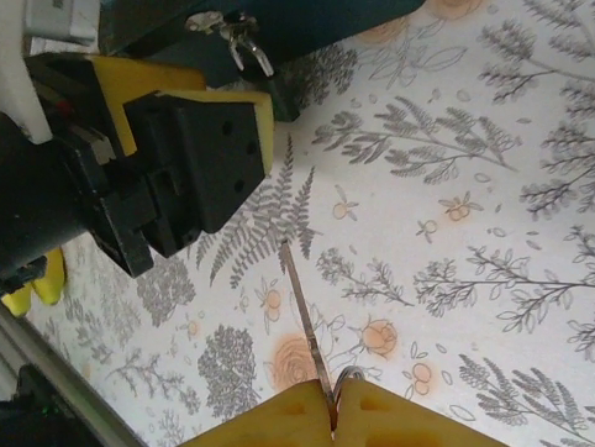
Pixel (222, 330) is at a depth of 305 mm.
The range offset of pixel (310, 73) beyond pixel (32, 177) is 85 mm.
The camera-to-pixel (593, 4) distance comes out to 169 mm.
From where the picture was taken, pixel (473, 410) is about 191 mm away.
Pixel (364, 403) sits 80 mm from the camera.
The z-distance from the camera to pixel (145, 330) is 369 mm.
